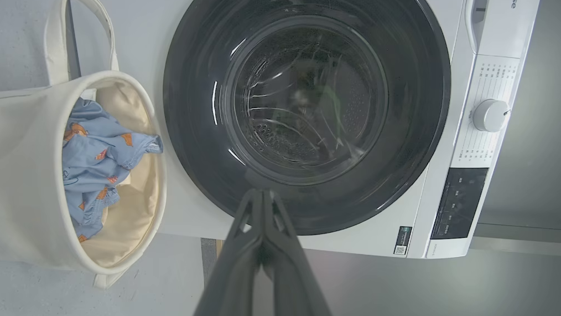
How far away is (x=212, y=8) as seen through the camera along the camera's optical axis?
1.422 ft

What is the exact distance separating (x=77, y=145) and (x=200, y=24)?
26.9cm

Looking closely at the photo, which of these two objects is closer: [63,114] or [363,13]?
[63,114]

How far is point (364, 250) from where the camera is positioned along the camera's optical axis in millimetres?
535

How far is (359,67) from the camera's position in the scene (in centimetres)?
48.6

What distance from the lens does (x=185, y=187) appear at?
55.8 cm

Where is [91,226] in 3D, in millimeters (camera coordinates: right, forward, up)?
(-272, 368, -98)

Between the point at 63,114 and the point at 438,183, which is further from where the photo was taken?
the point at 438,183

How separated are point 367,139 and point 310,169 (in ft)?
0.386

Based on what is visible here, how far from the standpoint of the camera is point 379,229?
52.4 cm

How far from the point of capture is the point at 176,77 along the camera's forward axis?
45.6 cm

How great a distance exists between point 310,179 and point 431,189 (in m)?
0.214

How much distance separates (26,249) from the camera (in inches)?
12.18

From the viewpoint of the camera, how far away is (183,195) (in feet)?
1.854

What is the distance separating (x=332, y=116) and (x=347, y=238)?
0.802 feet

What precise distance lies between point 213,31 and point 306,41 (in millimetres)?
162

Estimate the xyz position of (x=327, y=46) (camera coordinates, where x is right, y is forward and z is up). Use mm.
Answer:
(83, 489, 197)

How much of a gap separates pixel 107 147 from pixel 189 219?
29.0 cm

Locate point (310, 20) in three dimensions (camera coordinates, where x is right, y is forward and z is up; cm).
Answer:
(5.2, 47.4, 23.7)

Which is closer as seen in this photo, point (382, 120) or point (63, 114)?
point (63, 114)

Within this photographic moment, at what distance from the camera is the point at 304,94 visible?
0.517 metres
